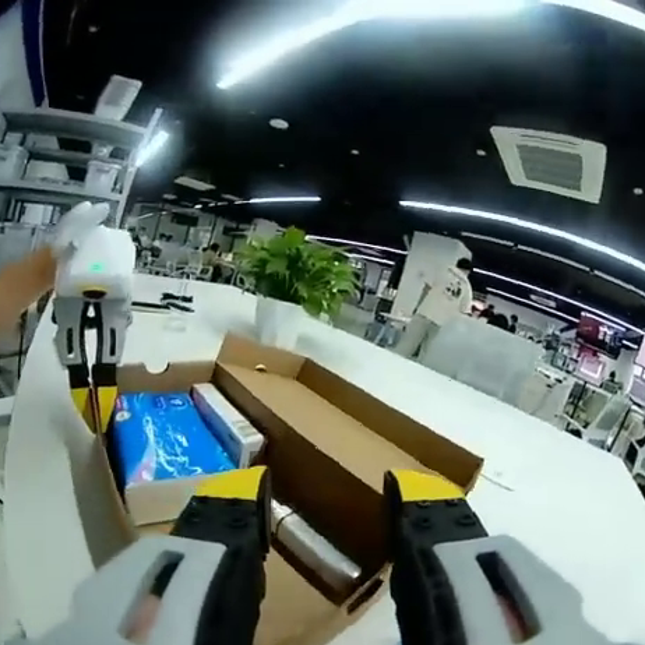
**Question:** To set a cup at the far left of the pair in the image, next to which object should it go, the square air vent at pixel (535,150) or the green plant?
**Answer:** the green plant

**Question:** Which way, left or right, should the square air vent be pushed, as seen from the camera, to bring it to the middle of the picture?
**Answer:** left

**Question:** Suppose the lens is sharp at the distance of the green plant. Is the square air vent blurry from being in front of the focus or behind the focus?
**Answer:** behind the focus

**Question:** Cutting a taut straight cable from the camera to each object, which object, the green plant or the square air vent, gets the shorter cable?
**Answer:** the green plant

